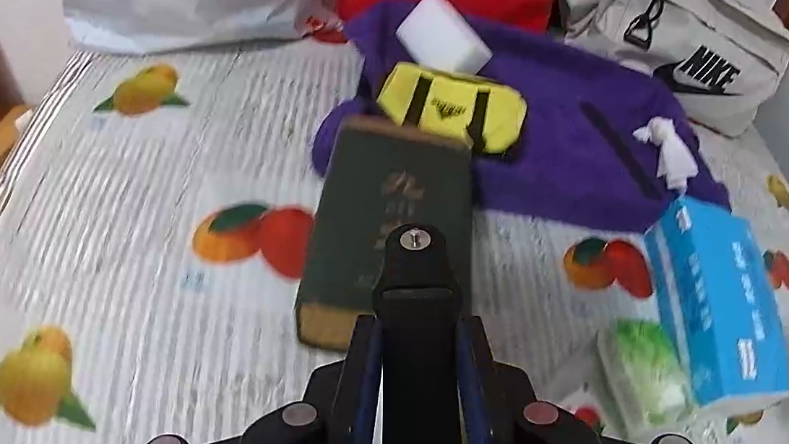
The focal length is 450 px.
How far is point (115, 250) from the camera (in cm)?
23.2
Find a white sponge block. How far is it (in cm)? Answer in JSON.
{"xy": [443, 33], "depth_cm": 36.0}
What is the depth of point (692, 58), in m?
0.411
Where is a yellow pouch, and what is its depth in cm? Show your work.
Pixel: (454, 109)
Endpoints: (383, 82), (522, 130)
Span in pixels = √((522 - 383)² + (130 - 82)²) = 147 px
Real span ≈ 11.0 cm
Distance = focal length × real span / span in pixels = 450 × 11.0 / 147 = 33.7 cm
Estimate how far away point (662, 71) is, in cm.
43.5
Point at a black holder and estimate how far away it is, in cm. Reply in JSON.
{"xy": [417, 366], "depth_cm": 12.0}
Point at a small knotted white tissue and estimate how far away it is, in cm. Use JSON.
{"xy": [667, 149], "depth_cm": 37.6}
